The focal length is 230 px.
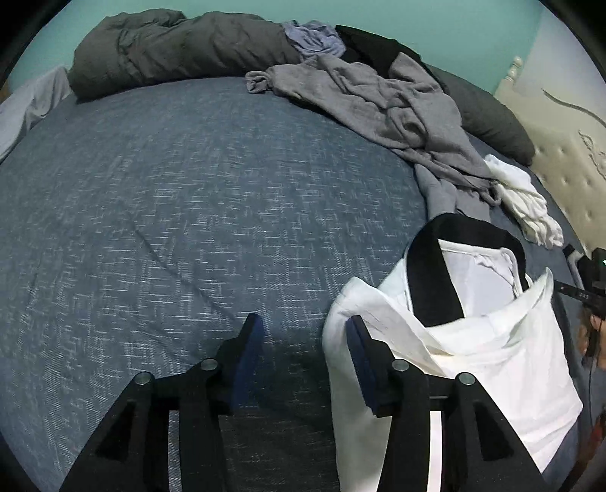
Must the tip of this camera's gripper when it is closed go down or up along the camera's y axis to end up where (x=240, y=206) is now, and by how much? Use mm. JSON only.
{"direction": "up", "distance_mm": 78}

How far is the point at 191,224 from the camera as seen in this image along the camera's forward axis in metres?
0.18

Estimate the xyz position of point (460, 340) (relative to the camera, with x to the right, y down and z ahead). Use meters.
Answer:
(0.117, 0.063, 0.139)

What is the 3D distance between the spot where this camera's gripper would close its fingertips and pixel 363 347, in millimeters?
50

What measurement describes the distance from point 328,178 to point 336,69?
0.983ft

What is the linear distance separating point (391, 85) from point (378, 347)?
1.377ft

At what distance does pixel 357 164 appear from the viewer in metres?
0.26

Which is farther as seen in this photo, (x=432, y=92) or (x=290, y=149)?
(x=432, y=92)

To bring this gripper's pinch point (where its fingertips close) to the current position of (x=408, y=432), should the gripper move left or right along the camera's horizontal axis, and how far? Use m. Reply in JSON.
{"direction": "right", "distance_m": 0.027}

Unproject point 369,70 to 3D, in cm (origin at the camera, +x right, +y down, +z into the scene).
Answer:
(12.9, -37.0, 34.2)

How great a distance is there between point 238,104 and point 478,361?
441 millimetres

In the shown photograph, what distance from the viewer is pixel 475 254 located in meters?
0.21

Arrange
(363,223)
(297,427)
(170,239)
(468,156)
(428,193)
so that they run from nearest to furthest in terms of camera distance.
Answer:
1. (297,427)
2. (170,239)
3. (363,223)
4. (428,193)
5. (468,156)

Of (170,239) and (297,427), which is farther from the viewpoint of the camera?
(170,239)

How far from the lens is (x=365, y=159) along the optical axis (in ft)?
0.90

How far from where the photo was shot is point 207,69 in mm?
365

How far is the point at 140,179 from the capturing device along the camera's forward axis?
0.19m

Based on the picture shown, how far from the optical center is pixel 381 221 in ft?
0.72

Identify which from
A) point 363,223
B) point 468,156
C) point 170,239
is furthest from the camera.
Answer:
point 468,156

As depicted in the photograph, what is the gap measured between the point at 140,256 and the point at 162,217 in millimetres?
41

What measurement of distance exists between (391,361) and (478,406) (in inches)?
1.52

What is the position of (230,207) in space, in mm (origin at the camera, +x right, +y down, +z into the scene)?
(-64, -43, 193)

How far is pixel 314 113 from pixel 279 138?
0.11 meters

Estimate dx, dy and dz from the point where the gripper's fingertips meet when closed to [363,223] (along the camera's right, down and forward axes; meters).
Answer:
(0.056, -0.067, 0.083)

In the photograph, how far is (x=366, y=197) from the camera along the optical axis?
23.3 cm

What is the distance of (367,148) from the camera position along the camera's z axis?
0.951ft
